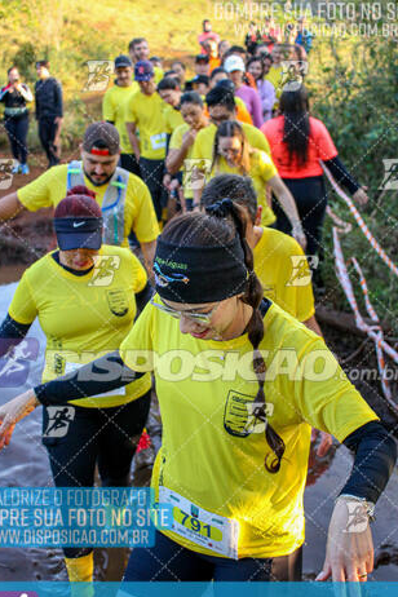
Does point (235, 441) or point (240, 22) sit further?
point (240, 22)

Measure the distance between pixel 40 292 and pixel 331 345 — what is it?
395cm

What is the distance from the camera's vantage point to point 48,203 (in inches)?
194

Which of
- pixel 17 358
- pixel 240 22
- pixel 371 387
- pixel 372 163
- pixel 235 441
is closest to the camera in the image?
pixel 235 441

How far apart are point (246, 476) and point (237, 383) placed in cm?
30

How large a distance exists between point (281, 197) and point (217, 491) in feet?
10.5

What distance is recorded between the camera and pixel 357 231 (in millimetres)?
7645

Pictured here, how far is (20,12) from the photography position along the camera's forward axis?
19712mm

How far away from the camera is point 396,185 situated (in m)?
7.58

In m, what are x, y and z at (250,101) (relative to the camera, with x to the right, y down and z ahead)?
(0.67, -2.57, 9.10)

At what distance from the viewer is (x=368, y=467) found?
189 cm

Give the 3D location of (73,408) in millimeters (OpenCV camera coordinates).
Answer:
(-646, 566, 3576)

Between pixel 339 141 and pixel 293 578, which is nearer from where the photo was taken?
pixel 293 578

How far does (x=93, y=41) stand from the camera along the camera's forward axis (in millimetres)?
21982

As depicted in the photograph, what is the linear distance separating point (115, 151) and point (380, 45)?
20.4 feet

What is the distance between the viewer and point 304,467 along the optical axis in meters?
2.42

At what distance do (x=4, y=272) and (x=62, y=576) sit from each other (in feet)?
21.6

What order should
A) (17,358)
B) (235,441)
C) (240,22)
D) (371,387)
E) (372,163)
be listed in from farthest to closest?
1. (240,22)
2. (372,163)
3. (17,358)
4. (371,387)
5. (235,441)

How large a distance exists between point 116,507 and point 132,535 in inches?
9.2

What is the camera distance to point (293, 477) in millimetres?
2363

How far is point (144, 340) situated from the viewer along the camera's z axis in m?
2.56

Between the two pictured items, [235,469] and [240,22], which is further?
[240,22]

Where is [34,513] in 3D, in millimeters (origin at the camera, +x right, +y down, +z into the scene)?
(-1137, 1485, 4816)
